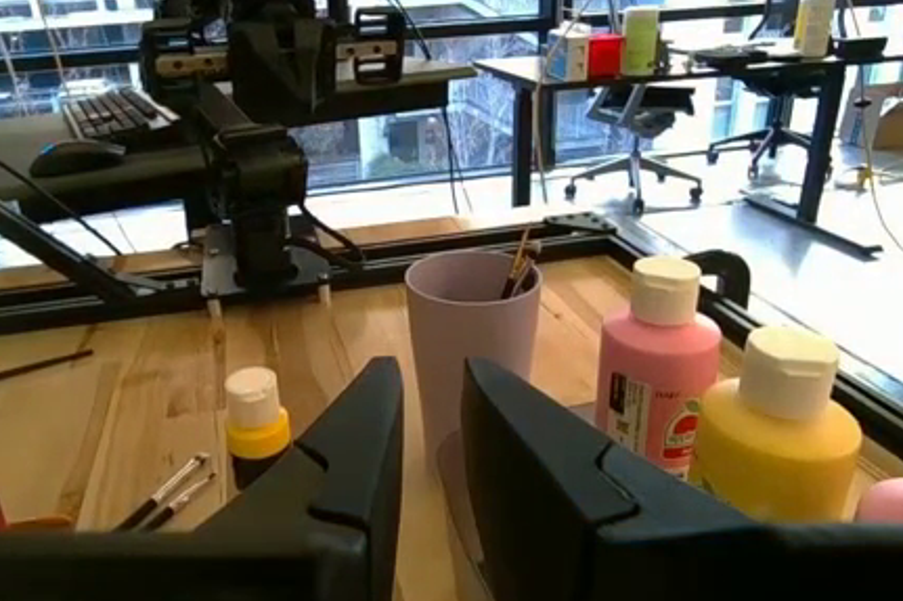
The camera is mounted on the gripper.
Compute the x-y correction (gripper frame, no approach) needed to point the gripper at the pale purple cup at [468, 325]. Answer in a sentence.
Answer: The gripper should go 0.037 metres right and 0.098 metres down.
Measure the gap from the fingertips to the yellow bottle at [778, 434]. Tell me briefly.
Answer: Around 0.165 metres, I'd say.
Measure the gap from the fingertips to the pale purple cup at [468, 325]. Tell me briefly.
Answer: Around 0.244 metres, I'd say.
